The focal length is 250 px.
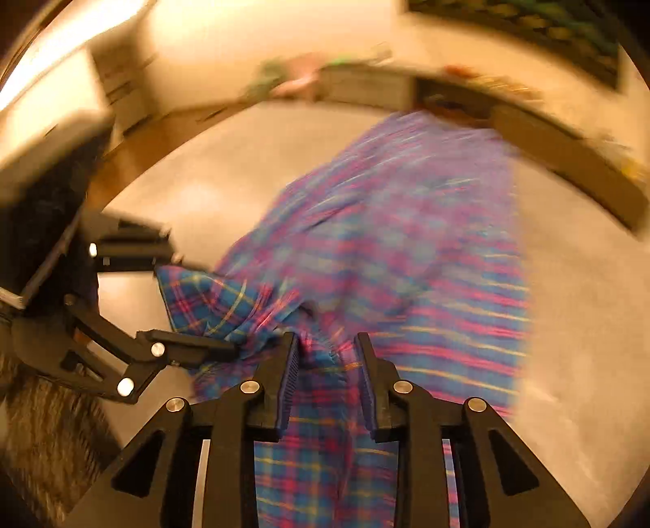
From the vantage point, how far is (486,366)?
157 millimetres

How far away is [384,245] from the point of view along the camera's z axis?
0.23 m

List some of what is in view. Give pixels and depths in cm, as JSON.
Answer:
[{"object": "shirt", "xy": [406, 264], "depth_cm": 21.9}]

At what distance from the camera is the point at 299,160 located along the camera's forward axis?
1.219ft

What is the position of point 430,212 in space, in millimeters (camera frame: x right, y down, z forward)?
(121, -69, 264)

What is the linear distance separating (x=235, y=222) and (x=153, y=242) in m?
0.13

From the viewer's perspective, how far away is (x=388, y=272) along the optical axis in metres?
0.21

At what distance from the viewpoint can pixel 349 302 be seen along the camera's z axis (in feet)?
0.67

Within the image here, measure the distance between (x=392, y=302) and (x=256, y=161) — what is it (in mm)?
334

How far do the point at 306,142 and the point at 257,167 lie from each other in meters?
0.11

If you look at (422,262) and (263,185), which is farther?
(263,185)

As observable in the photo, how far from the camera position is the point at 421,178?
0.31 m

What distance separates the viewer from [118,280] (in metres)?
0.26

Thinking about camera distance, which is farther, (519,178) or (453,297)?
(519,178)

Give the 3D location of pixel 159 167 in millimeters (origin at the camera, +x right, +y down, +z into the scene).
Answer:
(-392, -251, 465)

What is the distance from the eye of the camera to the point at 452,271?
0.716 feet

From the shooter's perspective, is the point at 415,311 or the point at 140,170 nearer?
the point at 415,311

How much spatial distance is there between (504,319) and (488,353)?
0.137 feet
